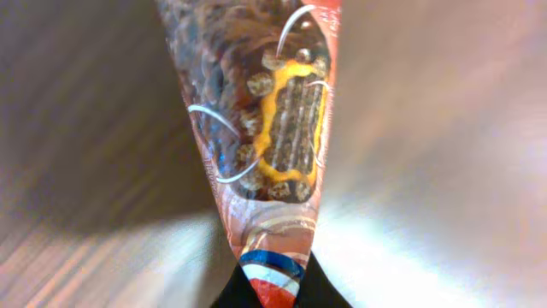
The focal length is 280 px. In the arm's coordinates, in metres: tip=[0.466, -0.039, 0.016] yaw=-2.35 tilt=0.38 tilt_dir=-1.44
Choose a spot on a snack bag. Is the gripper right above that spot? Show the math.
Snack bag: at (253, 46)
Spot straight below the gripper: (258, 228)
Offset right in the picture ≈ -0.009 m
Offset up in the picture ≈ 0.064 m
Picture right, in the arm's axes = (cos(yaw), sin(yaw)) = (cos(-2.35), sin(-2.35)) = (-0.703, -0.711)
Picture up, in the arm's axes = (-sin(yaw), cos(yaw)) = (0.711, -0.703)
Move = offset right × picture right + offset up × picture up = -0.009 × (-0.703, -0.711) + 0.064 × (0.711, -0.703) = (0.052, -0.039) m
New position = tip + move = (0.466, -0.039) + (0.052, -0.039) = (0.518, -0.078) m
Distance to move = √(0.052² + (-0.039)²) = 0.065 m
Lined up (within 0.02 m)? 0.065 ≥ 0.02, so no
